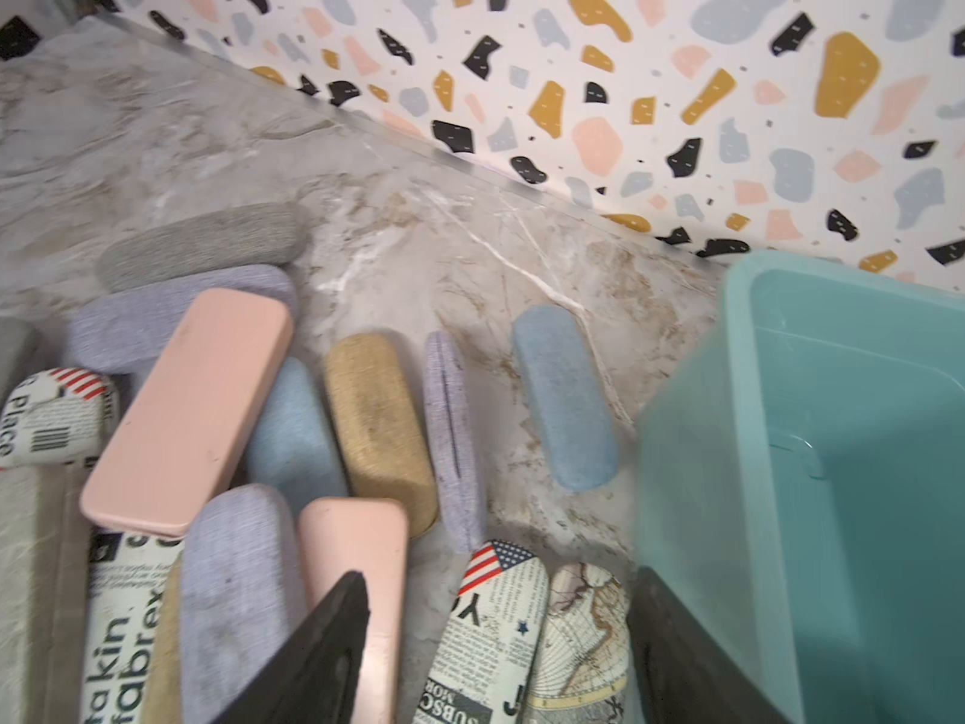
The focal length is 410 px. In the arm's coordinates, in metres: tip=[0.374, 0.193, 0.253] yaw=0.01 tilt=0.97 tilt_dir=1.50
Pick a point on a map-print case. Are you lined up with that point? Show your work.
Map-print case: pixel (581, 627)
Spot straight below the gripper: (464, 598)
Offset right in the picture ≈ 0.078 m
Offset up in the picture ≈ -0.015 m
Picture right, in the arm's axes = (cos(yaw), sin(yaw)) = (cos(0.01), sin(0.01)) = (1.000, 0.010)
Picture up, in the arm's axes = (-sin(yaw), cos(yaw)) = (-0.010, 1.000)
Move = offset right × picture right + offset up × picture up = 0.078 × (1.000, 0.010) + (-0.015) × (-0.010, 1.000) = (0.078, -0.014) m
Target = tip + move = (0.374, 0.193) + (0.078, -0.014) = (0.452, 0.179) m
Distance to move = √(0.078² + (-0.014)²) = 0.079 m
Lined up (within 0.02 m)? 0.079 ≥ 0.02, so no
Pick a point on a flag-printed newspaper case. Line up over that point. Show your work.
Flag-printed newspaper case: pixel (493, 633)
Spot straight below the gripper: (464, 598)
Offset right in the picture ≈ 0.019 m
Offset up in the picture ≈ -0.018 m
Picture right, in the arm's axes = (cos(yaw), sin(yaw)) = (cos(0.01), sin(0.01)) = (1.000, 0.010)
Picture up, in the arm's axes = (-sin(yaw), cos(yaw)) = (-0.010, 1.000)
Move = offset right × picture right + offset up × picture up = 0.019 × (1.000, 0.010) + (-0.018) × (-0.010, 1.000) = (0.019, -0.018) m
Target = tip + move = (0.374, 0.193) + (0.019, -0.018) = (0.393, 0.175) m
Distance to move = √(0.019² + (-0.018)²) = 0.026 m
Already lined up (within 0.02 m)? 0.026 ≥ 0.02, so no
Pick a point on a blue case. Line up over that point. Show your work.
Blue case: pixel (563, 400)
Spot straight below the gripper: (464, 598)
Offset right in the picture ≈ 0.072 m
Offset up in the picture ≈ 0.132 m
Picture right, in the arm's axes = (cos(yaw), sin(yaw)) = (cos(0.01), sin(0.01)) = (1.000, 0.010)
Picture up, in the arm's axes = (-sin(yaw), cos(yaw)) = (-0.010, 1.000)
Move = offset right × picture right + offset up × picture up = 0.072 × (1.000, 0.010) + 0.132 × (-0.010, 1.000) = (0.071, 0.133) m
Target = tip + move = (0.374, 0.193) + (0.071, 0.133) = (0.445, 0.326) m
Distance to move = √(0.071² + 0.133²) = 0.151 m
Already lined up (within 0.02 m)? 0.151 ≥ 0.02, so no
